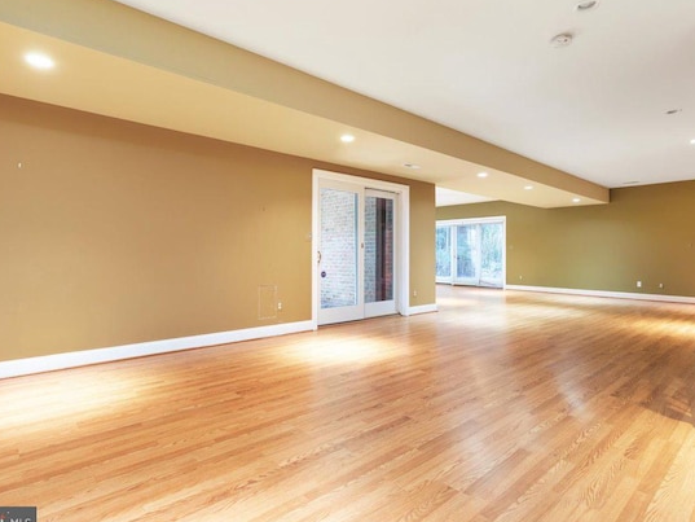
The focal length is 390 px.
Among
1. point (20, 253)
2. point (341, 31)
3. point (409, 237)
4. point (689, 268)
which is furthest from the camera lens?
point (689, 268)

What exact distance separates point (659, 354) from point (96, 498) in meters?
5.07

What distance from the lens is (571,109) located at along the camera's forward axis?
4.33m

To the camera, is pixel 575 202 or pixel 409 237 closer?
pixel 409 237

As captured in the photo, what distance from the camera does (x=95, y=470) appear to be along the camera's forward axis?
2013 mm

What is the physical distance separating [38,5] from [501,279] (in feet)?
38.2

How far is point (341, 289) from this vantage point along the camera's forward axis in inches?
246

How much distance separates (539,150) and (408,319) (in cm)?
343

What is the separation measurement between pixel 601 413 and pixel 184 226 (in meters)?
4.28

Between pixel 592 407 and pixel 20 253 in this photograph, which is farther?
pixel 20 253

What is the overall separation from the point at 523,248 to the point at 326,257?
7.47 meters

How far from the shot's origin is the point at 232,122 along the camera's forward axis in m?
3.97

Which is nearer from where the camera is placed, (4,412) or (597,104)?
(4,412)

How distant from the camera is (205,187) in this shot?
4.65m

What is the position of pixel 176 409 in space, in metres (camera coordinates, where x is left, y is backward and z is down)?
(1.19, -2.79, 1.04)

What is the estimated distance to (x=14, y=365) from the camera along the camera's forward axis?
3.54 meters

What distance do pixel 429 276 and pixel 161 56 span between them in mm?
5694

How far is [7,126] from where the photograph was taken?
349 centimetres

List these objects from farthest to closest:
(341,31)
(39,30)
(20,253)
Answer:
(20,253)
(341,31)
(39,30)

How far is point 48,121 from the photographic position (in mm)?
3681

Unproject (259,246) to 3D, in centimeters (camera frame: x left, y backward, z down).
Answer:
(113, -512, -18)

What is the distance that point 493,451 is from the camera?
2.12m

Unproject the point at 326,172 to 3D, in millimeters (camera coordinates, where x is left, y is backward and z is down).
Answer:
(295, -5760, -1291)
